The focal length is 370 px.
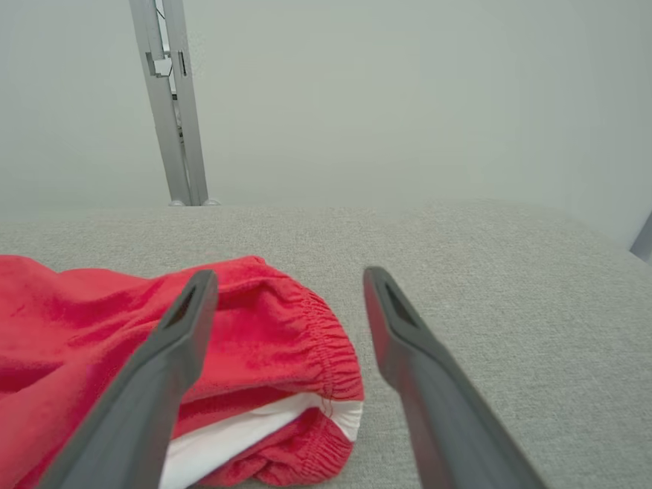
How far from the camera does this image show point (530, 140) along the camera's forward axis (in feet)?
2.382

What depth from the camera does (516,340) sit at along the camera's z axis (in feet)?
0.853

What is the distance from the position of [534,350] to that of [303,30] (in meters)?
0.551

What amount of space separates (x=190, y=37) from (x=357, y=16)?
0.873 ft

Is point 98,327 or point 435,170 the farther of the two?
point 435,170

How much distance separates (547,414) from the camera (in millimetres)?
215

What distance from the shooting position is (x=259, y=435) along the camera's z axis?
0.155m

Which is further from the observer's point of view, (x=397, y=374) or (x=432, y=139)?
(x=432, y=139)

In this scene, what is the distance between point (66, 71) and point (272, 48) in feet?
1.142

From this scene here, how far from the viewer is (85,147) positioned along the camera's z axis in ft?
2.053

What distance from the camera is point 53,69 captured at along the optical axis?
55.2cm

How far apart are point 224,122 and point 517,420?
603 millimetres

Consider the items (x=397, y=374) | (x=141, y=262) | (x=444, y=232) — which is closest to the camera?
(x=397, y=374)

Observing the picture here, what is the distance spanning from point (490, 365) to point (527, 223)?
230 mm

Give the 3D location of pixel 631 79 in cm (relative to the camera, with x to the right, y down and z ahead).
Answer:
(52.6, -28.6, 68.8)

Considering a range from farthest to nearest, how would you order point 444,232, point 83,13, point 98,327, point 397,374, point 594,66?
point 594,66 → point 83,13 → point 444,232 → point 98,327 → point 397,374

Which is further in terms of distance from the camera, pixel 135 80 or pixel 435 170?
pixel 435 170

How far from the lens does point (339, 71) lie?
0.621m

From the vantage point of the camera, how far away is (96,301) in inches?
7.75

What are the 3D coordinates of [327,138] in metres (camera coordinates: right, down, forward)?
(0.001, -0.193, 0.679)

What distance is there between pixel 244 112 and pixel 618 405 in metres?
0.607

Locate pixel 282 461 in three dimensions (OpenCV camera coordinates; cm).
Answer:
(-1.9, 9.4, 15.5)

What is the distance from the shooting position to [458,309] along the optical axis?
0.918 feet
